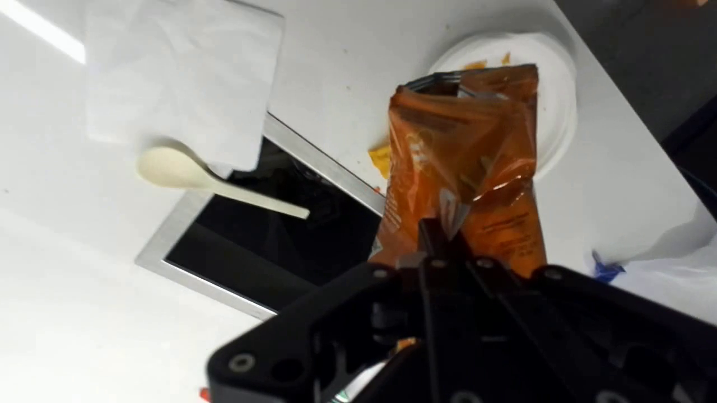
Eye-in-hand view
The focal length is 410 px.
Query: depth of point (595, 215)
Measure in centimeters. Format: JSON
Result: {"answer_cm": 42.3}
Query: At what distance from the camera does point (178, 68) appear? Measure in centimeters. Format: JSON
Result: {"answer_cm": 28.8}
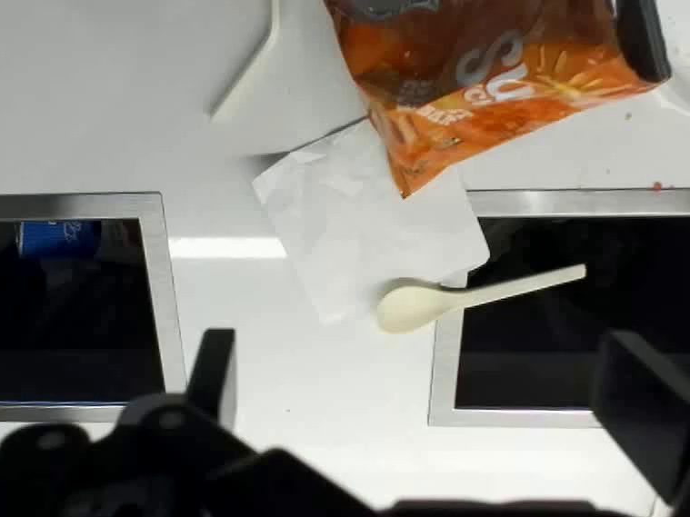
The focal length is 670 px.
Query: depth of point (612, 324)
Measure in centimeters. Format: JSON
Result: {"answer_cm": 48.0}
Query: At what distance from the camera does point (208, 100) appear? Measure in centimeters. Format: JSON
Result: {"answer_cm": 40.1}
